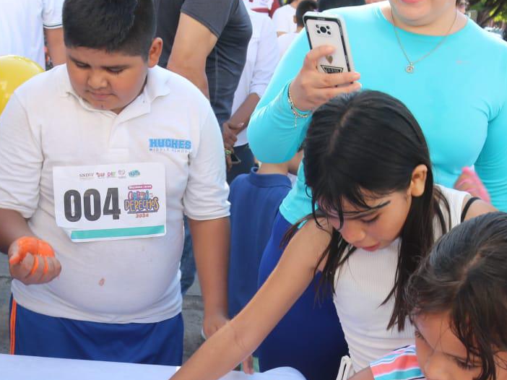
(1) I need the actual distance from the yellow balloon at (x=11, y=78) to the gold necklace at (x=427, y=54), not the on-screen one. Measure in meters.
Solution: Roughly 1.146 meters.
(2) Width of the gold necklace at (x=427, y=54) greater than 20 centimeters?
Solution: no
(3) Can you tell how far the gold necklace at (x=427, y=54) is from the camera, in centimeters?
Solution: Roughly 208.1 centimeters from the viewpoint.
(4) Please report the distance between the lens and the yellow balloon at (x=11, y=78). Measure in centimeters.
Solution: It's about 274.8 centimeters away.
